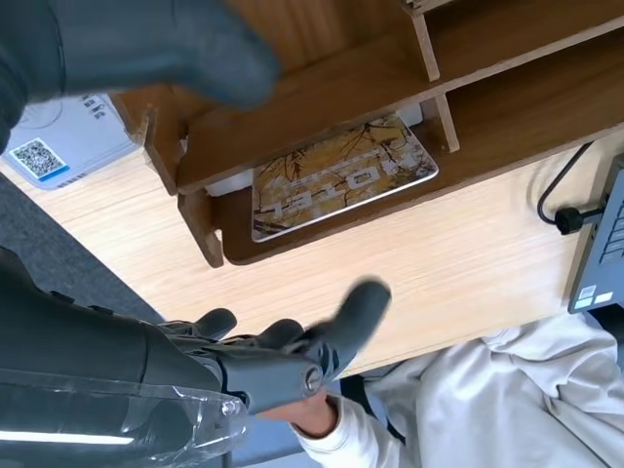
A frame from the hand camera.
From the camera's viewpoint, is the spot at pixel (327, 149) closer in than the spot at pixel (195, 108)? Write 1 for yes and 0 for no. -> 1
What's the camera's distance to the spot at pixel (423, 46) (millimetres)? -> 143 millimetres
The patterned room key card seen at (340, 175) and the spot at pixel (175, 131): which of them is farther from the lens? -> the spot at pixel (175, 131)
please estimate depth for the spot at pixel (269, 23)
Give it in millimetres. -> 177 millimetres
